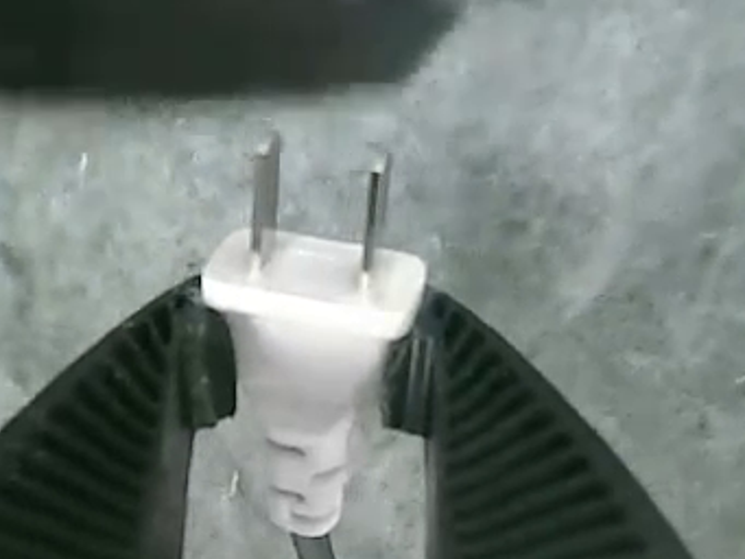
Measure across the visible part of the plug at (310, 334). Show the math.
True size ≈ 2.3 cm
Edges: (204, 294), (384, 362)
Size in pixels = sqrt((384 - 204)^2 + (362 - 294)^2) = 192 px
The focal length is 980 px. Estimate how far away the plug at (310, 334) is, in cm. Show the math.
Distance = focal length * true size / size in pixels = 980 * 2.3 / 192 = 11.7 cm
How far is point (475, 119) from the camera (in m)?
0.191
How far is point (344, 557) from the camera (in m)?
0.213
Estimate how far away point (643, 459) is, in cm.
21.8
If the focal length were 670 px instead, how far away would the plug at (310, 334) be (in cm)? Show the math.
Distance = focal length * true size / size in pixels = 670 * 2.3 / 192 = 8.0 cm
